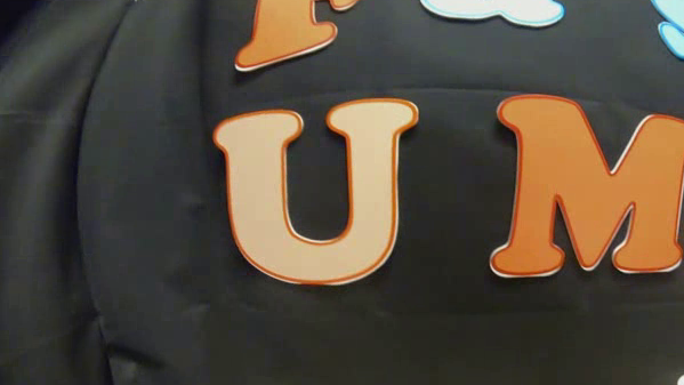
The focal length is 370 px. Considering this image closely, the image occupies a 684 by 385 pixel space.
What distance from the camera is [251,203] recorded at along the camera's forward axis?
54.9 cm

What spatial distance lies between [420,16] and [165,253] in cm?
57.5

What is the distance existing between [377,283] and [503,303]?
19.5 cm

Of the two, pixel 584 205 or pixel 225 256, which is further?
pixel 225 256

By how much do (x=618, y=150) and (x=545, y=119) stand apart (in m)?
0.134

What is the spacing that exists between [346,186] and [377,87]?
17.0 cm

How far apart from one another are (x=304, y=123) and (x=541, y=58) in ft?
1.210

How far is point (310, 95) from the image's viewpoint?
0.541 metres

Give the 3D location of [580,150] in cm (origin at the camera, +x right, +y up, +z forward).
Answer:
(34.0, 9.1, 45.9)

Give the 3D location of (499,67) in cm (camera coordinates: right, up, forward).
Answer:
(21.1, 22.3, 48.6)

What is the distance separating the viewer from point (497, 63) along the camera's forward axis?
0.487 meters

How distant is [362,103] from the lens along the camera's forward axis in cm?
51.9

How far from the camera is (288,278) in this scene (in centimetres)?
53.8

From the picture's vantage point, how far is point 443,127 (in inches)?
19.60

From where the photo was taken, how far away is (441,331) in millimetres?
501

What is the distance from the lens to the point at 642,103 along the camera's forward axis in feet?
1.436

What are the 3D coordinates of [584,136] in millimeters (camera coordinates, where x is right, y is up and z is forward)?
(345, 116, 458)

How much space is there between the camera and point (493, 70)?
0.487 metres

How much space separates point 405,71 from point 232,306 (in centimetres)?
48.6

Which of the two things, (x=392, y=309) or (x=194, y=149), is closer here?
(x=392, y=309)

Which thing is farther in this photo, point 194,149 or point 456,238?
point 194,149
